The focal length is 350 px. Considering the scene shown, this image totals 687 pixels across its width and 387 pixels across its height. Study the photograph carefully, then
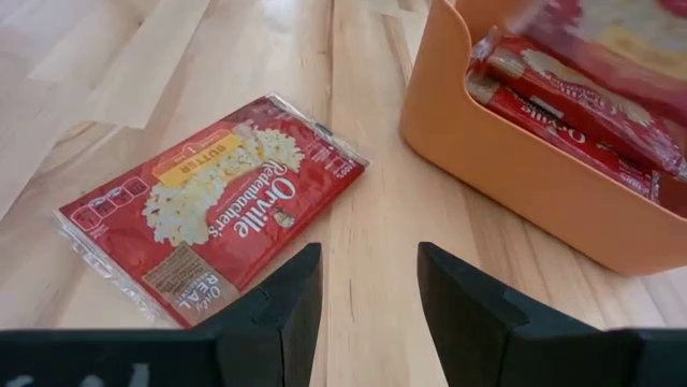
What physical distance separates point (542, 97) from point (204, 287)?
26.7 cm

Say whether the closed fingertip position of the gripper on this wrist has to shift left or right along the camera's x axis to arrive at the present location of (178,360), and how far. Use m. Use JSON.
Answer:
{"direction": "left", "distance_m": 0.027}

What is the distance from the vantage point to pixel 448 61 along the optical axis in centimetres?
22.5

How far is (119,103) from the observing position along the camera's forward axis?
253 mm

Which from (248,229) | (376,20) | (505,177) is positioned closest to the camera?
(248,229)

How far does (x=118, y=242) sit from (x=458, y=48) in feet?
0.750

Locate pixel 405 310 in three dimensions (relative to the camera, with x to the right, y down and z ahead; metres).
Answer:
(0.038, 0.069, 0.210)

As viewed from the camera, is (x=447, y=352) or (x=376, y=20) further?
(x=376, y=20)

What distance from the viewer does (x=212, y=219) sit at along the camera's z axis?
0.212 m

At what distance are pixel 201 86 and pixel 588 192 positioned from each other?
0.976 ft

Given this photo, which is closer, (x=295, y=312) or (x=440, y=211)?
(x=295, y=312)

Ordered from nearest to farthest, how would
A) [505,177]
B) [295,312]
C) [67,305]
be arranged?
1. [295,312]
2. [67,305]
3. [505,177]

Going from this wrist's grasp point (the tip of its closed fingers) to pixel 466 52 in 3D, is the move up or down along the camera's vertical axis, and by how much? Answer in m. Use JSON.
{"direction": "up", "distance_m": 0.106}

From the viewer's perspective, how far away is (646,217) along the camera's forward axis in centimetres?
21.4

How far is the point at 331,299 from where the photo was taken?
202 millimetres

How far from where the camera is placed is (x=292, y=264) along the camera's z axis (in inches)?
3.43

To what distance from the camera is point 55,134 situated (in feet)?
0.735

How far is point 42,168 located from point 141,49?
5.51 inches

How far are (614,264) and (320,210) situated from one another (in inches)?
8.81

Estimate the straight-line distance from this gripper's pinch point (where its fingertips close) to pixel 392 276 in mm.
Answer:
119

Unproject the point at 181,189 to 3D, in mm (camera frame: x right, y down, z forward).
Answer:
(-102, -4, 219)

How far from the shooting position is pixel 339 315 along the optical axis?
0.198 m

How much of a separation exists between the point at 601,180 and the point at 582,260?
8.9 cm

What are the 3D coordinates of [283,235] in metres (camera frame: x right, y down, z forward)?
(-0.037, 0.025, 0.218)

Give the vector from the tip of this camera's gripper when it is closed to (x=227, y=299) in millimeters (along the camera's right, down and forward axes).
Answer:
(-73, 37, 78)

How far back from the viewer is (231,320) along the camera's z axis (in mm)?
60

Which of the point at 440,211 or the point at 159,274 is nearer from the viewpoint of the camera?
the point at 159,274
